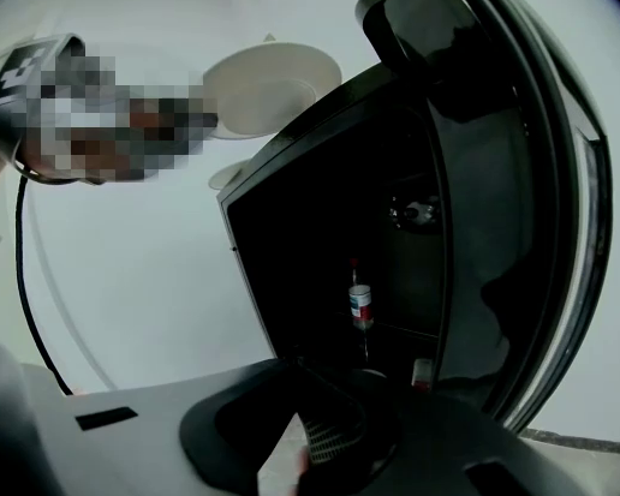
> Quick sanity check: the open fridge near <321, 237> more than 21 centimetres out from the camera? Write 1 for yes and 0 for no.
1
> Report the depth value at the small bottle near <359, 303>.
Approx. 47.8 centimetres
> Which one is less deep in the scene, the surface at <428, 217> or the surface at <202, 233>?
The surface at <428, 217>
> What depth would a depth sensor at the camera report for the surface at <273, 145>?
Approx. 17.5 centimetres
> What's the range from the camera to the surface at <216, 309>?
Approx. 56.5 centimetres
> Taking depth into account, what's the distance between the surface at <251, 358> and the small bottle near <359, 303>?
Approx. 49.7 centimetres
